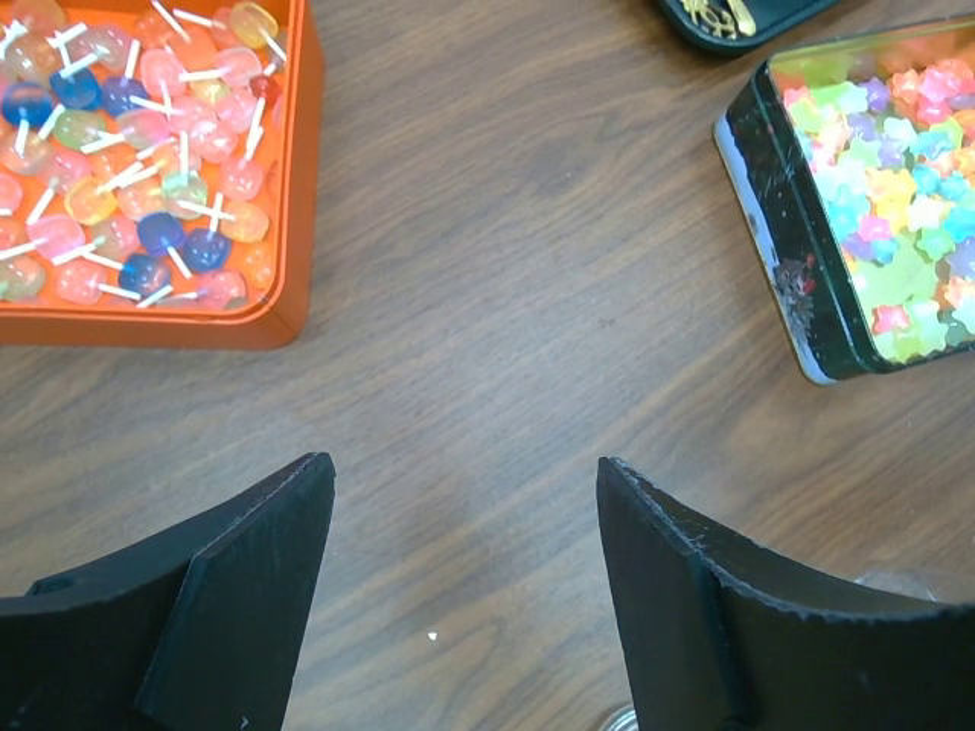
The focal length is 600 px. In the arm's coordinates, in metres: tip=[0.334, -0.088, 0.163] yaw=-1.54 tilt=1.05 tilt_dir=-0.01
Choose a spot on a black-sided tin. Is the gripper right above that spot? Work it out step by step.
Black-sided tin: at (770, 229)
Spot straight below the gripper: (454, 482)
Gap right in the picture ≈ 0.168 m
Gap up in the picture ≈ 0.136 m
Picture right, in the arm's axes = (cos(yaw), sin(yaw)) = (cos(-1.54), sin(-1.54)) = (0.031, -1.000)
Picture up, in the arm's axes = (-sin(yaw), cos(yaw)) = (1.000, 0.031)
Move = gap right × picture right + gap up × picture up = 0.168 × (0.031, -1.000) + 0.136 × (1.000, 0.031) = (0.141, -0.164) m
Goal = tip + move = (0.334, -0.088) + (0.141, -0.164) = (0.475, -0.252) m
Length of the move = √(0.141² + (-0.164)²) = 0.216 m
Lined up (within 0.02 m)? 0.216 ≥ 0.02, so no
